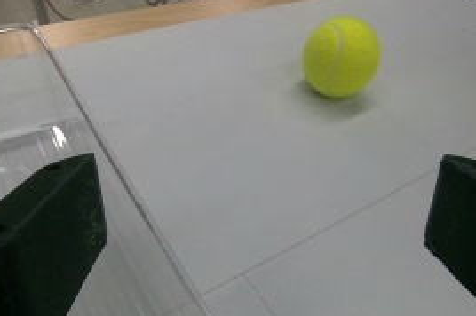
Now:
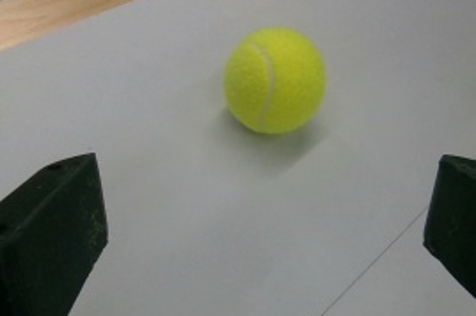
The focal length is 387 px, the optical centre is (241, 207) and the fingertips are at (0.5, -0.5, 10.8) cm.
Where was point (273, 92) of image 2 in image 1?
[341, 55]
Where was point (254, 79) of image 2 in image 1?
[328, 45]
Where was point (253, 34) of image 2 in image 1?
[330, 19]
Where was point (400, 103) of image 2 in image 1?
[440, 94]
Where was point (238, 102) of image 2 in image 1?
[313, 64]
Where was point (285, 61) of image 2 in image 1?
[351, 34]
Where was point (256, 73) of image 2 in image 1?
[329, 41]
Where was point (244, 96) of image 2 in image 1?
[318, 59]
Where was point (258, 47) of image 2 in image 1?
[333, 25]
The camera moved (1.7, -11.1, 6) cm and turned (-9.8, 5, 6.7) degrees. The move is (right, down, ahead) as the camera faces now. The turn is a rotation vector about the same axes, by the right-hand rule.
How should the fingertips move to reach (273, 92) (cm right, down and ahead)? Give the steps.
Same point in image 1: (341, 55)
Lens distortion: small
Corrected for the turn = (341, 55) rotated by (9.8, -5, -6.7) degrees = (289, -34)
Parallax in y = -34 - 92 = -126 px
Pixels from centre = -34 - 207 = -241 px
Depth = (focal length × move down - pixels from centre × move ahead) / parallax = (387 × (-11.1) - (-241) × 6) / (-126) = (-4295.7 - (-1446)) / (-126) = -2849.7 / (-126) = 22.6 cm
Right of the camera = (x - centre x) × depth / focal length = (273 - 241) × 22.6 / 387 = 1.9 cm
Down from the camera = (y - centre y) × depth / focal length = (92 - 207) × 22.6 / 387 = -6.7 cm
Offset = (right, down, depth) - fingertips = (1.9, -6.7, 22.6) - (0.5, -0.5, 10.8) = (1.4, -6.2, 11.8) cm
Between the fingers? no
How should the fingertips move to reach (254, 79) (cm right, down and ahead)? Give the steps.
Same point in image 1: (328, 45)
Lens distortion: small
Corrected for the turn = (328, 45) rotated by (9.8, -5, -6.7) degrees = (275, -45)
Parallax in y = -45 - 79 = -124 px
Pixels from centre = -45 - 207 = -252 px
Depth = (focal length × move down - pixels from centre × move ahead) / parallax = (387 × (-11.1) - (-252) × 6) / (-124) = (-4295.7 - (-1512)) / (-124) = -2783.7 / (-124) = 22.4 cm
Right of the camera = (x - centre x) × depth / focal length = (254 - 241) × 22.4 / 387 = 0.8 cm
Down from the camera = (y - centre y) × depth / focal length = (79 - 207) × 22.4 / 387 = -7.4 cm
Offset = (right, down, depth) - fingertips = (0.8, -7.4, 22.4) - (0.5, -0.5, 10.8) = (0.3, -6.9, 11.6) cm
Between the fingers? no
